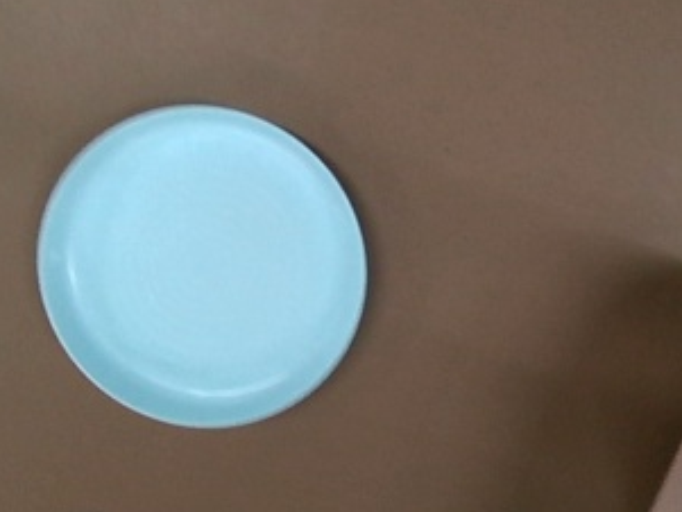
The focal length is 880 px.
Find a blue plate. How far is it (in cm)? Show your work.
Position in the image: (202, 254)
Edges: (39, 267), (365, 267)
Size in pixels = 365 - 39 = 326 px
Real size ~ 18.7 cm
Distance from the camera = focal length * real size / size in pixels = 880 * 18.7 / 326 = 50.5 cm
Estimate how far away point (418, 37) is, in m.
0.501
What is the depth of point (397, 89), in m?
0.505
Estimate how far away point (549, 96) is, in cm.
50.8
